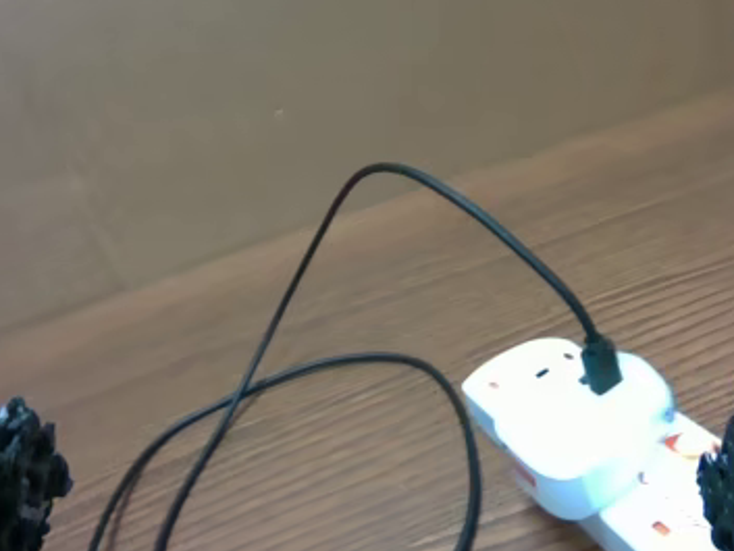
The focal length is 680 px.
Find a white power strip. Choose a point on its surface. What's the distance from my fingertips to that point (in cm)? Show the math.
Where the fingertips would meet: at (391, 444), depth ≈ 9.5 cm
White power strip: at (604, 450), depth ≈ 25.2 cm
Ahead = object depth − fingertip depth = 25.2 − 9.5 = 15.7 cm
Right of the fingertips ≈ 7.9 cm
Down from the fingertips ≈ 6.0 cm
Straight-line distance = √(ahead² + right² + down²) = √(15.7² + 7.9² + 6.0²) = 18.6 cm
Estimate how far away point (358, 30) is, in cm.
58.5
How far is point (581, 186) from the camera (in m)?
0.554
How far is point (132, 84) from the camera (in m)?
0.572
